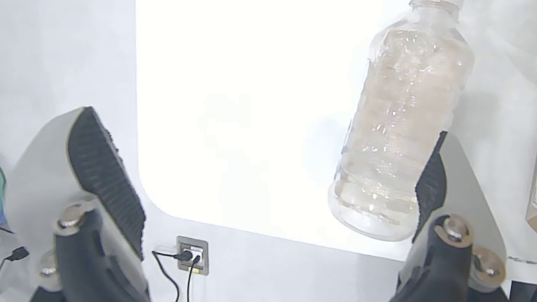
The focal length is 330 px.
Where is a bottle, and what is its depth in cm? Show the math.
Location: (418, 58)
Edges: (363, 87), (451, 118)
Apparent size = √((451 - 363)² + (118 - 87)²) = 93 px
Actual size ≈ 5.6 cm
Distance from the camera = focal length × actual size / apparent size = 330 × 5.6 / 93 = 19.9 cm
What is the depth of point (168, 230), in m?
1.08
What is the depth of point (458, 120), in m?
0.25
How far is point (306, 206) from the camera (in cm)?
29.4
